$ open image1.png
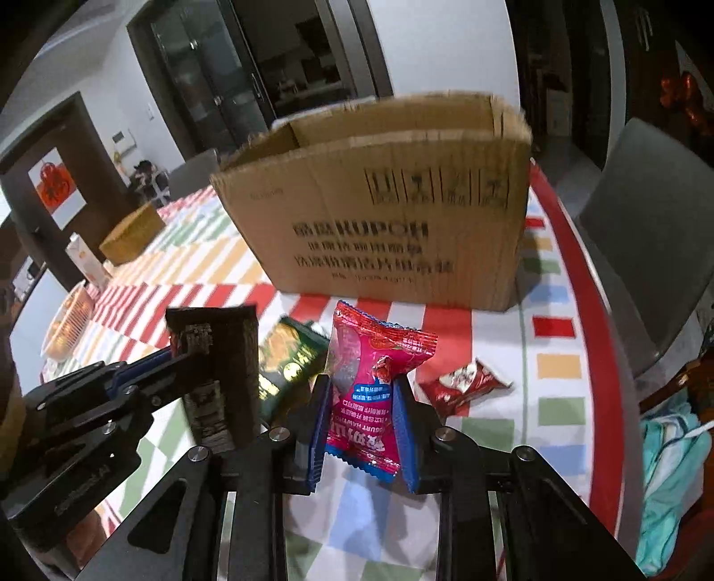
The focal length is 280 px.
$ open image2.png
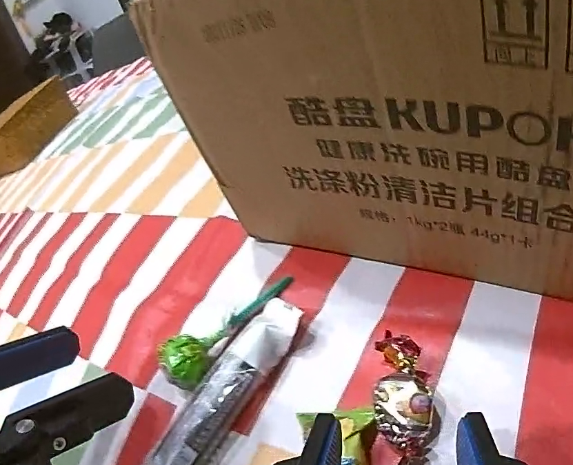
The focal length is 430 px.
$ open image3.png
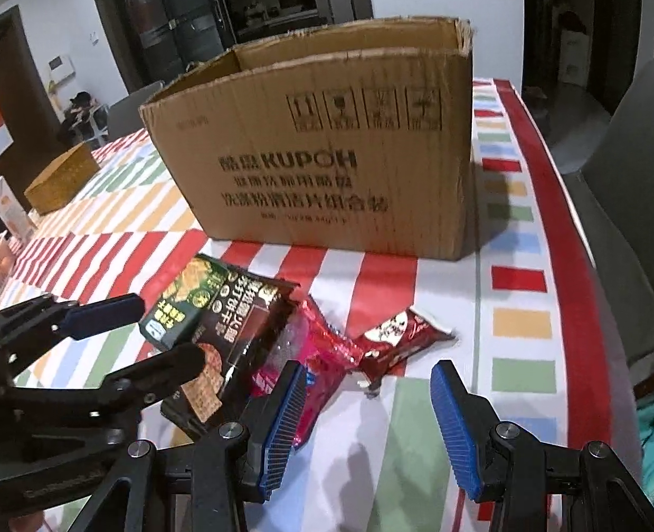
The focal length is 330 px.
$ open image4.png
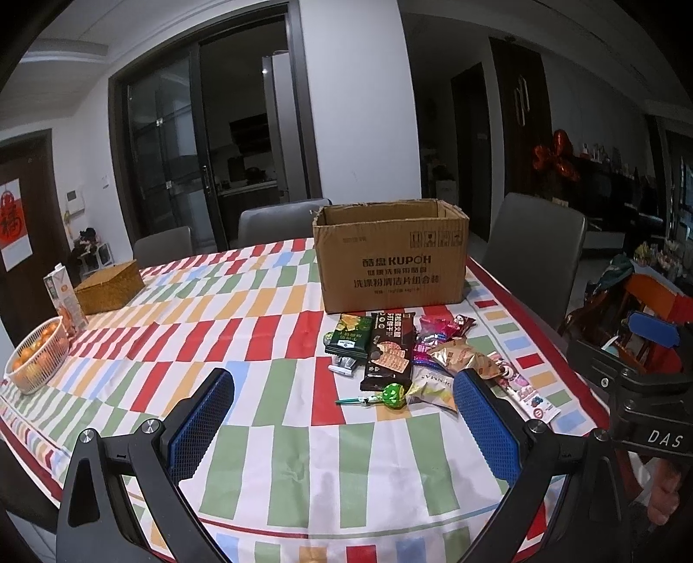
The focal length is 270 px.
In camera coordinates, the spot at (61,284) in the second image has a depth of 31.0 cm.
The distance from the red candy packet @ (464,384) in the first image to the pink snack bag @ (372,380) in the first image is 8.8 cm.
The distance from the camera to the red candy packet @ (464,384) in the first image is 16.6 cm.
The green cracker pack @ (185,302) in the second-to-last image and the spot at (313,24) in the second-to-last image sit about 345.9 cm from each other.
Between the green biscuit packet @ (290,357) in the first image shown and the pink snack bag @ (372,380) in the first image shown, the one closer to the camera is the pink snack bag.
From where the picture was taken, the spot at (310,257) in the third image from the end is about 22.1 cm away.
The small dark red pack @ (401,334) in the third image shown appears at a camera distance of 17.5 cm.
